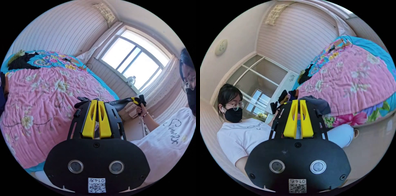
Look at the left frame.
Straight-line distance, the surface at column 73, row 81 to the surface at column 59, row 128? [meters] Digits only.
0.69
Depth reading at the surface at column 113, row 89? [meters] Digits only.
2.27
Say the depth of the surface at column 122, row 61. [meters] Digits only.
2.03
